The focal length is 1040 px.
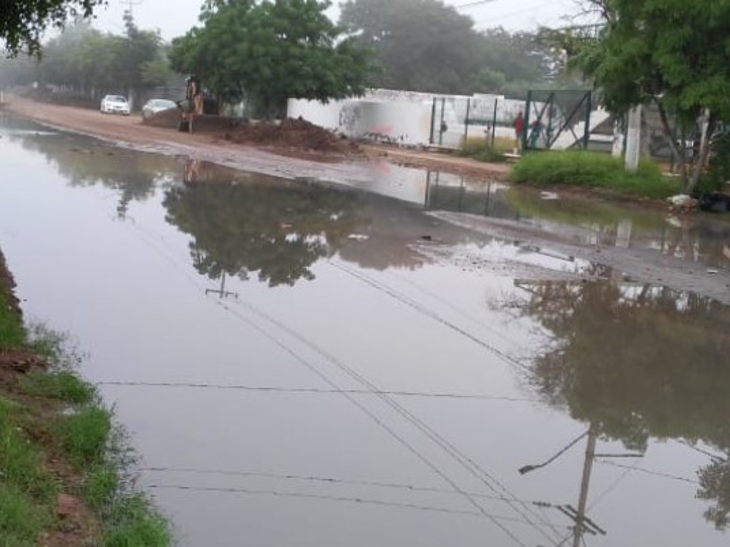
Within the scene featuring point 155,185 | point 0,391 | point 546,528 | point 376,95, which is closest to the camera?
point 546,528

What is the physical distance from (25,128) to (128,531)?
152 feet

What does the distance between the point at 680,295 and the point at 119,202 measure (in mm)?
11466

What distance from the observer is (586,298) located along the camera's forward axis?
1268 centimetres

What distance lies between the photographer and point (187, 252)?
1458 centimetres

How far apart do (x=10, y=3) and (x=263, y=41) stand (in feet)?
110

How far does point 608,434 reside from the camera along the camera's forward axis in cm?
751

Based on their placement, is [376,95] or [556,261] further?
[376,95]

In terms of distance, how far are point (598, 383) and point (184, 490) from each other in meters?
4.17

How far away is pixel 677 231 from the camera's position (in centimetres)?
2049

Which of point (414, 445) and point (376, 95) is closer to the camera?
point (414, 445)

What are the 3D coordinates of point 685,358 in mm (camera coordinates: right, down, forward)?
(3020, 802, 9835)

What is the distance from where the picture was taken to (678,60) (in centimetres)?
2326

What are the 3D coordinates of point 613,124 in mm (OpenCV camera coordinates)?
(9398, -5640, 39488)

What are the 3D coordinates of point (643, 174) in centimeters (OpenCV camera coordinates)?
(738, -262, 2768)

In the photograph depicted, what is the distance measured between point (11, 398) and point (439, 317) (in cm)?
533

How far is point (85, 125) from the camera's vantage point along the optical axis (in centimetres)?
5396

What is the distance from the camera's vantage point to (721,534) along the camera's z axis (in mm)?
5894

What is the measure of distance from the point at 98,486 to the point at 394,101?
48.2 m

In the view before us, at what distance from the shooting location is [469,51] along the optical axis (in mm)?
79076

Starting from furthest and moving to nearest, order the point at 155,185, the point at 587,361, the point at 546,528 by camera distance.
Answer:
the point at 155,185 → the point at 587,361 → the point at 546,528

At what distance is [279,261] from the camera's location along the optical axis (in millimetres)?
14273
